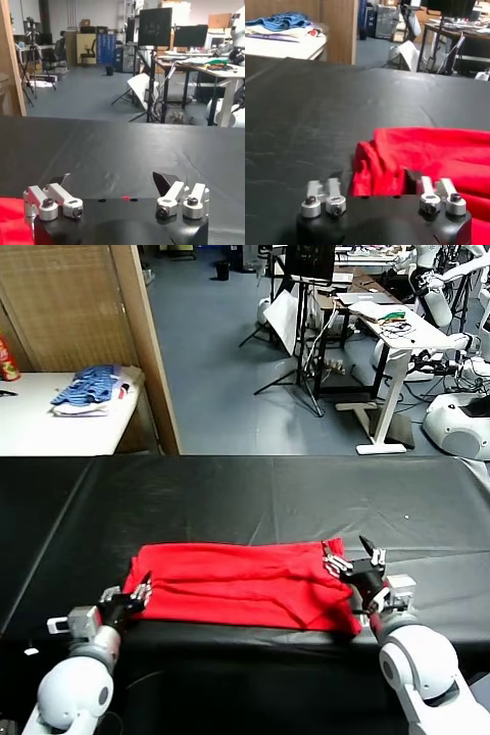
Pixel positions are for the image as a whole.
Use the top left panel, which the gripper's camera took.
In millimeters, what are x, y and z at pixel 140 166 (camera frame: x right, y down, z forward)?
(32, 81, 412)

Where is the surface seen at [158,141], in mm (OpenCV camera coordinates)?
(81, 45, 504)

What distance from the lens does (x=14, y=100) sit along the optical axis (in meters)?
1.193

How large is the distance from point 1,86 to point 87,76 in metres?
4.757

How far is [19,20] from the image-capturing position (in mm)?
5859

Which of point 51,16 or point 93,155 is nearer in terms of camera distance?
point 93,155

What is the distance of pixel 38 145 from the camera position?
466mm

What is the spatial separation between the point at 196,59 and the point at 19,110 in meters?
1.479

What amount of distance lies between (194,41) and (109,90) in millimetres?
1735

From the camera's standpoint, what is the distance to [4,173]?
369 millimetres

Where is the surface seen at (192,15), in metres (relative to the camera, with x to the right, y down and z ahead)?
(2.049, -3.141, 6.669)

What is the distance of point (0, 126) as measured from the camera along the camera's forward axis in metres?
0.558

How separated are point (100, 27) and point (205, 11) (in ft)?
10.163

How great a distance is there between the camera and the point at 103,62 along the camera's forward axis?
737.0 centimetres

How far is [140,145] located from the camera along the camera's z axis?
484 millimetres

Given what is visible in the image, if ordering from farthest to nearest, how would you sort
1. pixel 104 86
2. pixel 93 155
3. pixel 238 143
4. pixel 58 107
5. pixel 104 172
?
pixel 104 86
pixel 58 107
pixel 238 143
pixel 93 155
pixel 104 172

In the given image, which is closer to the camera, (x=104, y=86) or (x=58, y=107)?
(x=58, y=107)

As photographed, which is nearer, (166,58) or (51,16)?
(166,58)

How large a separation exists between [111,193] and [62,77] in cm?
551.5

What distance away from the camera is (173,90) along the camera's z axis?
13.481 ft

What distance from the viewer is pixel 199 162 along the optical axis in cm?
43.3

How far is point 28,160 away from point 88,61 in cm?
725.3

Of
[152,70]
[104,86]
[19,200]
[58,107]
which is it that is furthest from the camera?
[104,86]
